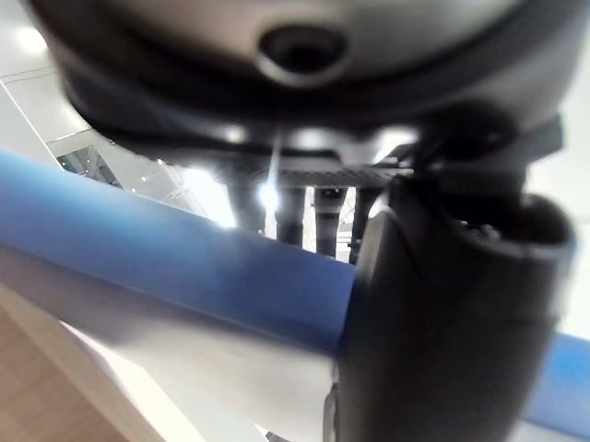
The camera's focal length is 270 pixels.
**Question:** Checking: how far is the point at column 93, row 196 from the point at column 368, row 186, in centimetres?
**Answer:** 10.3 centimetres

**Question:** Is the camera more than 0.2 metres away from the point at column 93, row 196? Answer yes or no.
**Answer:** no

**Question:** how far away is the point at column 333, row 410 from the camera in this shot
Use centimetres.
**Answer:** 8.2 centimetres

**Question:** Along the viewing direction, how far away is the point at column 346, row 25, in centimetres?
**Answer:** 4.0 centimetres

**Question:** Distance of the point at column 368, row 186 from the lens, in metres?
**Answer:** 0.074 metres

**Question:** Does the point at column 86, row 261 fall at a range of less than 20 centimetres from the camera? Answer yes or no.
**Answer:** yes

